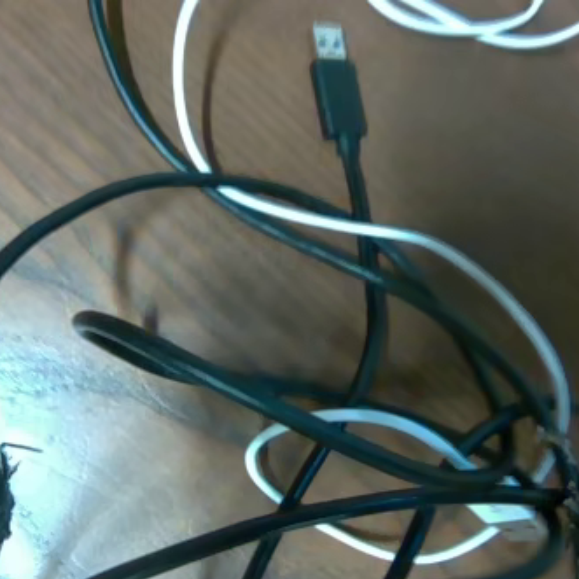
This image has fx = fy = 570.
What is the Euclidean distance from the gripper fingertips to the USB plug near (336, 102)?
The straight-line distance between the gripper tips and the USB plug near (336, 102) is 14.8 centimetres.
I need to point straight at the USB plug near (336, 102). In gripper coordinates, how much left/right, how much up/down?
To center the USB plug near (336, 102) on the tool axis, the gripper moves 1.9 centimetres to the right and 5.6 centimetres up.
